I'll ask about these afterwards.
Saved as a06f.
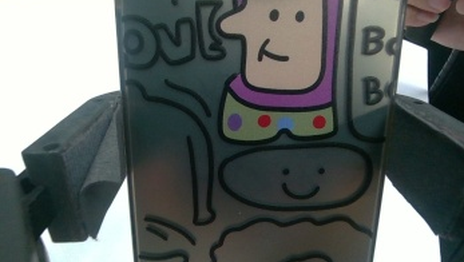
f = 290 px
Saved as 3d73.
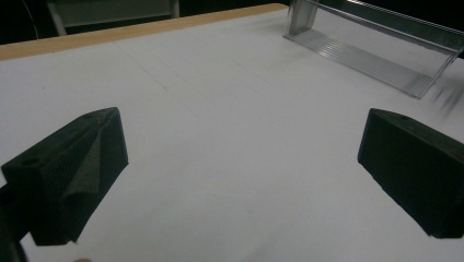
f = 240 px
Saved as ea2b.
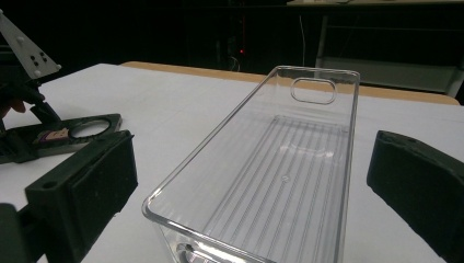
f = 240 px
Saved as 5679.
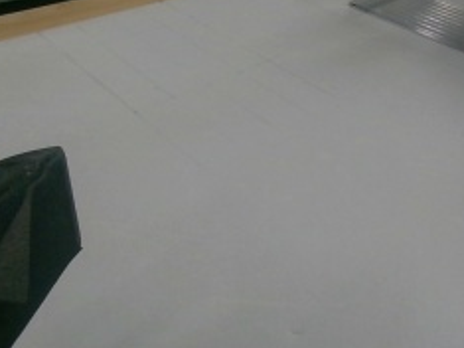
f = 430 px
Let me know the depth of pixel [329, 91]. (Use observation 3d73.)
About 0.328 m
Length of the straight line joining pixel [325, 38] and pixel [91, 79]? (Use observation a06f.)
About 0.247 m
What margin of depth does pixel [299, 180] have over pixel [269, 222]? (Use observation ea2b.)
About 0.041 m
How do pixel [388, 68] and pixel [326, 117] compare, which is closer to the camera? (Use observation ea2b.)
Pixel [326, 117]
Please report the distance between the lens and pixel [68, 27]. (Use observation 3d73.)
About 1.444 m
